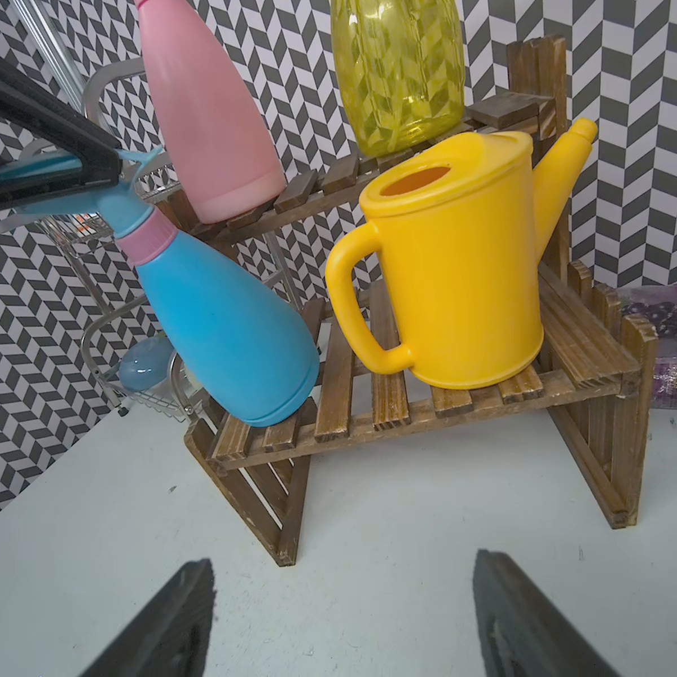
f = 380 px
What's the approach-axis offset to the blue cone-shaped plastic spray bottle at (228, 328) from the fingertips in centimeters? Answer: 16.1
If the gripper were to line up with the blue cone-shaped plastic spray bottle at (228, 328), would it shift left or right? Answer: left
